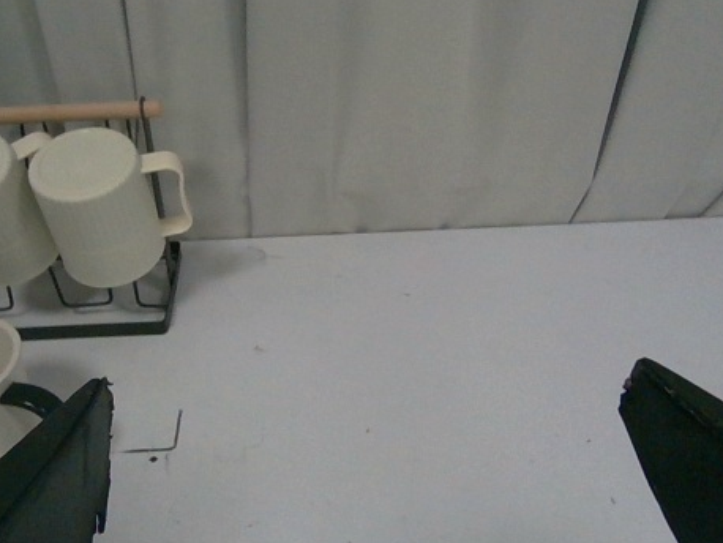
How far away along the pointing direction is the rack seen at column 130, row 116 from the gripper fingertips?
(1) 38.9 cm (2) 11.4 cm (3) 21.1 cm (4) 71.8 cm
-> (1) 38.9 cm
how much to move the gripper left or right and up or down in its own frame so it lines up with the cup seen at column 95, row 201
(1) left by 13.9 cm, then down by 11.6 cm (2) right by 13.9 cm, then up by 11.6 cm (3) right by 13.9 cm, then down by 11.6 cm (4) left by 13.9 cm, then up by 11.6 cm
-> (1) left by 13.9 cm, then down by 11.6 cm
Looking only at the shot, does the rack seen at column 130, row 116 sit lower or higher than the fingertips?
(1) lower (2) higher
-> (2) higher
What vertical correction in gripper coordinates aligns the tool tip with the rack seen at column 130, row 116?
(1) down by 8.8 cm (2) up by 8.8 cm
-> (1) down by 8.8 cm
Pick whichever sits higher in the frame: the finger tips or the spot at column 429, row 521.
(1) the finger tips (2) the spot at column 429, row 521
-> (1) the finger tips
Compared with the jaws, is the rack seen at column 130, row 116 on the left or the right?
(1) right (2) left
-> (2) left
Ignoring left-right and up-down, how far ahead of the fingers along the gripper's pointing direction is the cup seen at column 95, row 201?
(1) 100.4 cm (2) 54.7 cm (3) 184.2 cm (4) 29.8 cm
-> (4) 29.8 cm
